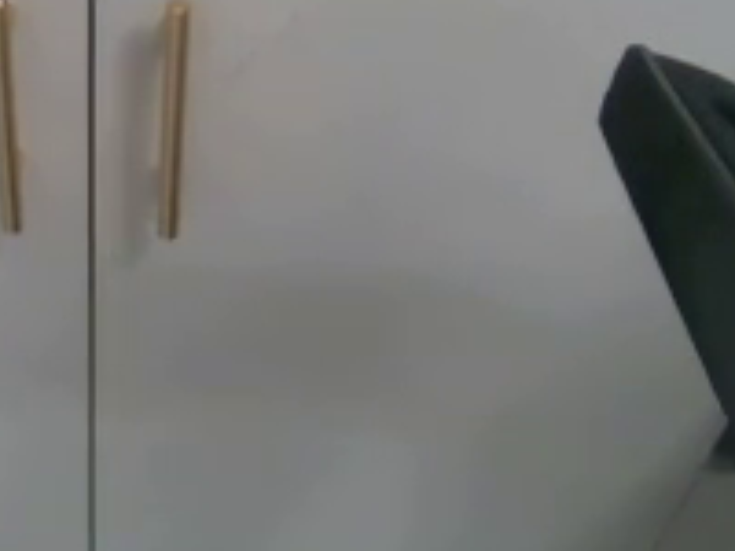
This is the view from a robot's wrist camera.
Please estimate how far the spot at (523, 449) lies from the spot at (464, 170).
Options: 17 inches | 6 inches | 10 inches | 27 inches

10 inches

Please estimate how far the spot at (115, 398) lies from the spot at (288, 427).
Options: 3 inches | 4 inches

4 inches

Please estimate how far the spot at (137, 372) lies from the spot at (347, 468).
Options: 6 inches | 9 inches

6 inches

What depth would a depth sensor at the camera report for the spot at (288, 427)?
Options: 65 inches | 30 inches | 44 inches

30 inches

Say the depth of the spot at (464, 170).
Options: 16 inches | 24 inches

24 inches

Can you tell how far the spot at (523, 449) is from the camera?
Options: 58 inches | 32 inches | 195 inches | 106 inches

32 inches

